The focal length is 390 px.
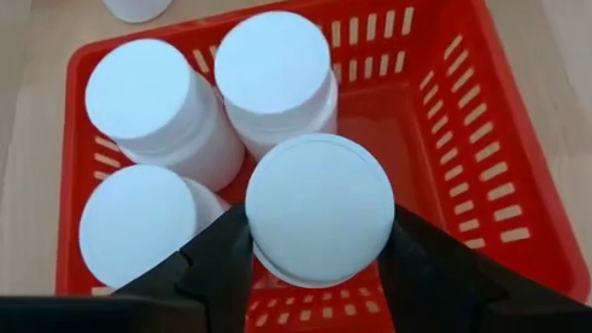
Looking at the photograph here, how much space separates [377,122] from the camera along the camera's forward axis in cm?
17.7

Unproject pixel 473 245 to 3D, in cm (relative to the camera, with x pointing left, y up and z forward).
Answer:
(-6.6, -3.0, 15.2)

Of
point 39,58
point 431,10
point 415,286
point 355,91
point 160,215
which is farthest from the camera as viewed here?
point 39,58

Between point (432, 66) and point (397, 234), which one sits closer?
point (397, 234)

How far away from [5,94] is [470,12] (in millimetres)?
228

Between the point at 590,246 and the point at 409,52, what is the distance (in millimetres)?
102

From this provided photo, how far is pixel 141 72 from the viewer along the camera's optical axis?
11.6 cm

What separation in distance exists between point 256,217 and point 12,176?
0.536ft

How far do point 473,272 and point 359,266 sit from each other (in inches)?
1.00

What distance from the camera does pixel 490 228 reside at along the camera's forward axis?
13.9 cm

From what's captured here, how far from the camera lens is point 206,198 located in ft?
0.359

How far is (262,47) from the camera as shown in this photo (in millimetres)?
115

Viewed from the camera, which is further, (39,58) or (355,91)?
(39,58)

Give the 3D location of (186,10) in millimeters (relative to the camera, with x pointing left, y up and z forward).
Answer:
(60, 85, 205)

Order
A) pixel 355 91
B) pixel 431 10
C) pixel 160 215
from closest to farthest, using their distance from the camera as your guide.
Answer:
pixel 160 215 → pixel 431 10 → pixel 355 91

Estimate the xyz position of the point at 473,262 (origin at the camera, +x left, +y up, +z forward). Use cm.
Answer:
(-3.1, -1.7, 7.2)

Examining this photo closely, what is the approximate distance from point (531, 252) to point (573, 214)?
0.059 meters

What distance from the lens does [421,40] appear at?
0.157 m

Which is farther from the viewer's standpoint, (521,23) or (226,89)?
(521,23)

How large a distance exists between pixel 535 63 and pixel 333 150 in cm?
13.7

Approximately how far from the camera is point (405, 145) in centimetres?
17.3

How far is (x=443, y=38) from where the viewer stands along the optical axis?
15.1 centimetres

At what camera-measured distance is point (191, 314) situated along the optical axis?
0.050 meters
